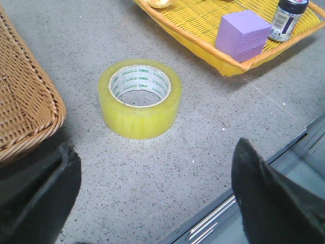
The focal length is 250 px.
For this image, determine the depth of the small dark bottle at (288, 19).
45.5 centimeters

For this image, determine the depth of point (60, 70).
40.4 centimeters

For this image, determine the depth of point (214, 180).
30.0 centimeters

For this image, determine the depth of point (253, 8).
56.4 centimeters

